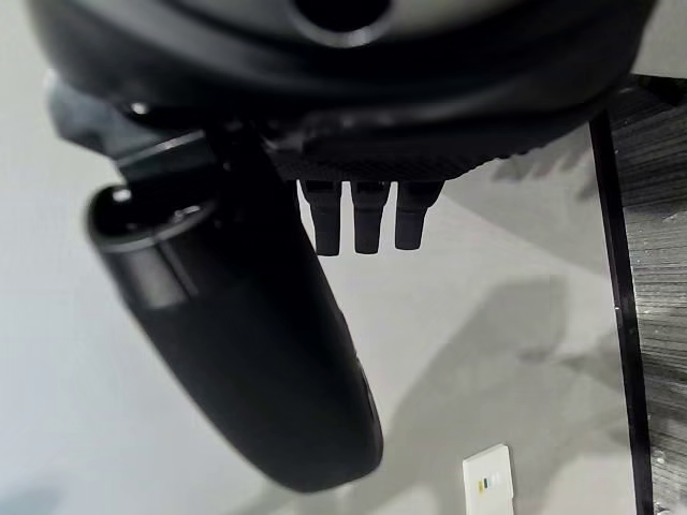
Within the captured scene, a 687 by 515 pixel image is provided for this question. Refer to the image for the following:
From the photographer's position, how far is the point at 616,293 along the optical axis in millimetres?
621

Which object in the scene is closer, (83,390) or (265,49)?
(265,49)

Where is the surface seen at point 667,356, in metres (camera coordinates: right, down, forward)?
(0.614, 0.167, 0.607)

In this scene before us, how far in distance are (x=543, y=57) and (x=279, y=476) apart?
0.373 feet

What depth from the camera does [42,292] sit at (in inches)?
13.25

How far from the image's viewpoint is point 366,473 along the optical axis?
10.6 cm

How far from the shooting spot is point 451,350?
494 millimetres

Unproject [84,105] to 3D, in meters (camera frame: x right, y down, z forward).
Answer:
(-0.042, -0.026, 0.052)

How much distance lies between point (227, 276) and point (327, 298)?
28mm

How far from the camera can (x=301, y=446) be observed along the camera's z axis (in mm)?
89

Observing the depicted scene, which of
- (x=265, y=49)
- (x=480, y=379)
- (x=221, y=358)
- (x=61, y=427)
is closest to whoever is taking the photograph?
(x=265, y=49)

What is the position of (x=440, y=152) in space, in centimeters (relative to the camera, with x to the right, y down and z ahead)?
(1.9, -2.3, 6.3)

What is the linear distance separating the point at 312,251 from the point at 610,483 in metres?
0.834

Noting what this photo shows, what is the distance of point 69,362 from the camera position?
1.128 feet

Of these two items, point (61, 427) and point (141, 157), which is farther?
point (61, 427)

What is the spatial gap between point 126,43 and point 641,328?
86.4 cm

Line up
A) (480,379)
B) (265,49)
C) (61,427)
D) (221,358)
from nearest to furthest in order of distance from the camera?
1. (265,49)
2. (221,358)
3. (61,427)
4. (480,379)

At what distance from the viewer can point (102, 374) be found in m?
0.354

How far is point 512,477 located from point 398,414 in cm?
24.3

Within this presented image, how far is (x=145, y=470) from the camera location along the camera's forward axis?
36.3 centimetres

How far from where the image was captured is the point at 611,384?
607mm

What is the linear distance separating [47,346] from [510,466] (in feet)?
2.141

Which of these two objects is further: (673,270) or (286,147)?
(673,270)
